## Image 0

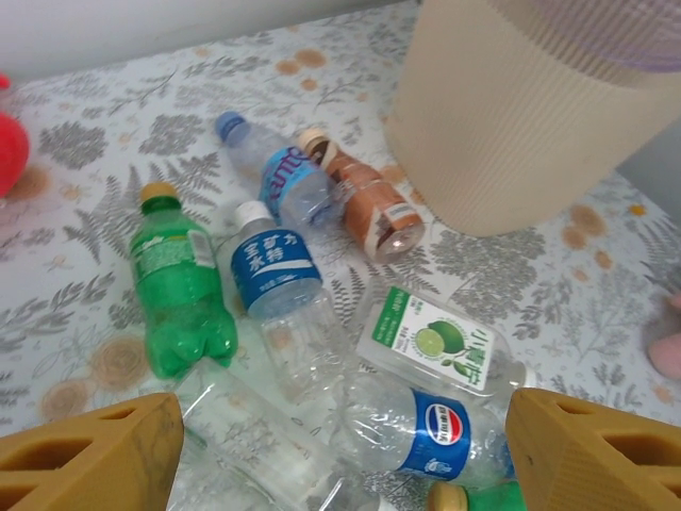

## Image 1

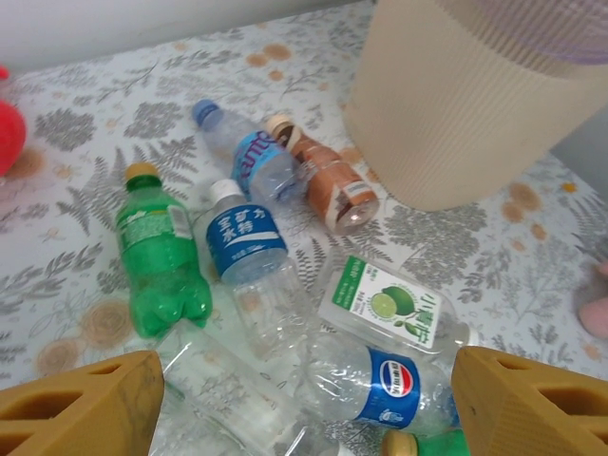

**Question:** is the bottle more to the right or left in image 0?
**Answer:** left

